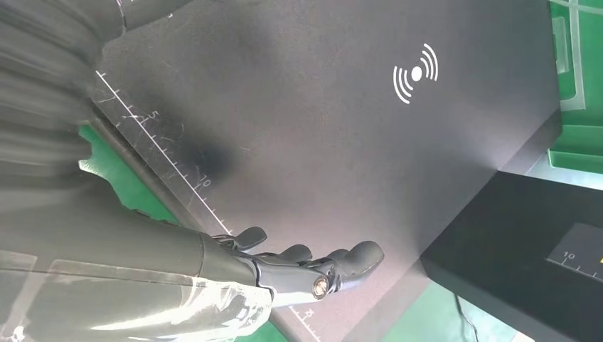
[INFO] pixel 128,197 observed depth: 19.6 cm.
